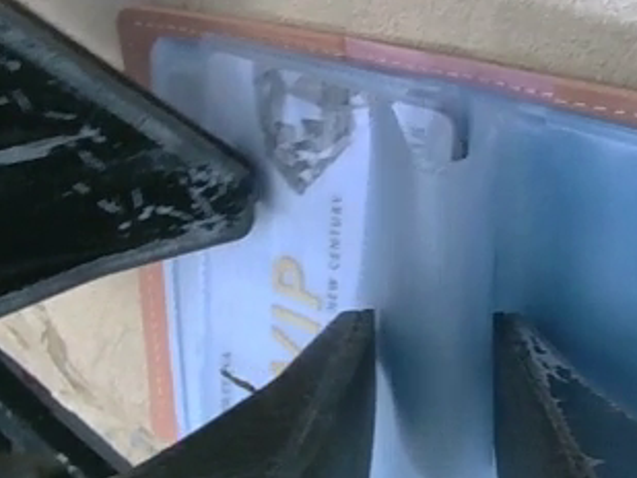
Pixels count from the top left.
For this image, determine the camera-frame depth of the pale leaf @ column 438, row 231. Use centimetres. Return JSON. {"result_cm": 13.8}
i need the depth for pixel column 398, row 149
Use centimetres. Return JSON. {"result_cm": 14.1}
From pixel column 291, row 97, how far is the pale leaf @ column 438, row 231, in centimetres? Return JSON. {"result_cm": 4.0}
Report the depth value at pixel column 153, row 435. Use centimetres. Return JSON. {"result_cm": 25.2}
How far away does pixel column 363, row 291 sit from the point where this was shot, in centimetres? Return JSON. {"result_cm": 15.7}
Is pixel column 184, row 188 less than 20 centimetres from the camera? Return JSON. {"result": true}
